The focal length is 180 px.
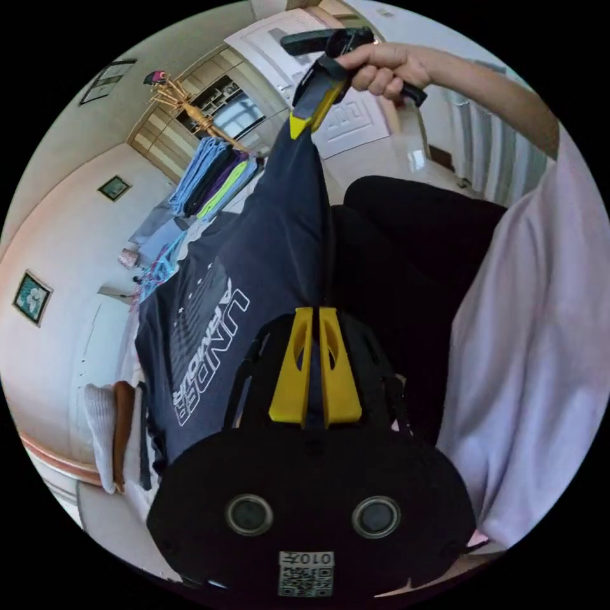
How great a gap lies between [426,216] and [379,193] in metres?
0.13

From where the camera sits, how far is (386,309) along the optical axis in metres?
0.25

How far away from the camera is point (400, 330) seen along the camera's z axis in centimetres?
22.5

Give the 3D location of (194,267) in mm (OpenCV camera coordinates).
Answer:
(-413, -161, 570)

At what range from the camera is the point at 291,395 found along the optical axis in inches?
2.70

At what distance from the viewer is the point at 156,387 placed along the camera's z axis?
1.300 ft

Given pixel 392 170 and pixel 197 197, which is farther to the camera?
pixel 392 170

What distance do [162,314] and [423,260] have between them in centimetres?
78.0

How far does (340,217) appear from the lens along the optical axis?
0.34 meters

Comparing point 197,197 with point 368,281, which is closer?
point 368,281

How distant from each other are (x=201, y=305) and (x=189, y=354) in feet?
0.41

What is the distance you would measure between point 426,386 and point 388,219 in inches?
11.51

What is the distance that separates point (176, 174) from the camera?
8.551ft

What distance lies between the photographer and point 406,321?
223 mm

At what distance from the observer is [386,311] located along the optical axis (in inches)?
9.68

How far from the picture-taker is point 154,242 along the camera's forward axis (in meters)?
1.75

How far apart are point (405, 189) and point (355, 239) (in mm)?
174

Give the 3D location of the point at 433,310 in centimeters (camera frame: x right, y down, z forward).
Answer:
(16.9, -0.1, 20.3)

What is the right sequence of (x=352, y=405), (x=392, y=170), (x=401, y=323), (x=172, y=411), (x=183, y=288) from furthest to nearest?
1. (x=392, y=170)
2. (x=183, y=288)
3. (x=172, y=411)
4. (x=401, y=323)
5. (x=352, y=405)

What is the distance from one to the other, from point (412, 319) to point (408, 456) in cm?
21.2

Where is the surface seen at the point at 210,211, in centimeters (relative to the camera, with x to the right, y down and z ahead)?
(-52.0, -53.4, 78.6)

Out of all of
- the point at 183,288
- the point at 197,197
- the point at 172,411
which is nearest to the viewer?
the point at 172,411
